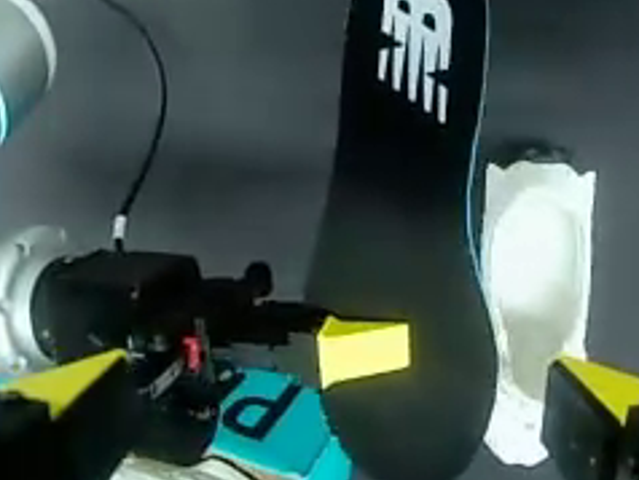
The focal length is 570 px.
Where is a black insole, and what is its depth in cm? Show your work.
Position in the image: (393, 258)
Endpoints: (324, 216), (474, 213)
Apparent size = √((474 − 324)² + (216 − 213)²) = 150 px
Physical size ≈ 6.3 cm
Depth = focal length × physical size / apparent size = 570 × 6.3 / 150 = 23.9 cm
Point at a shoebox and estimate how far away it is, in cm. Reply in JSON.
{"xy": [275, 433], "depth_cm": 45.6}
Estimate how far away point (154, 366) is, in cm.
21.9
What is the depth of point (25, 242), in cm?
27.6
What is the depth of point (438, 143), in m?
0.23
